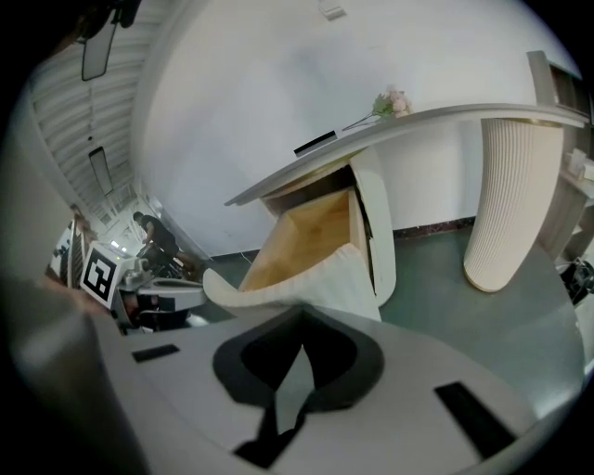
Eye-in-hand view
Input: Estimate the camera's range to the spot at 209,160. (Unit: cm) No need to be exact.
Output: Approx. 94 cm.
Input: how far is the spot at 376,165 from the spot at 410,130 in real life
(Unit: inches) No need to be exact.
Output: Approx. 8 in.
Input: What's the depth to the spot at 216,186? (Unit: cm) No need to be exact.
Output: Approx. 110 cm.
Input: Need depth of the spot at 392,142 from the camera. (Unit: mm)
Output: Approx. 528 mm.
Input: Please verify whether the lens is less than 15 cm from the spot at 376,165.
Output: No.
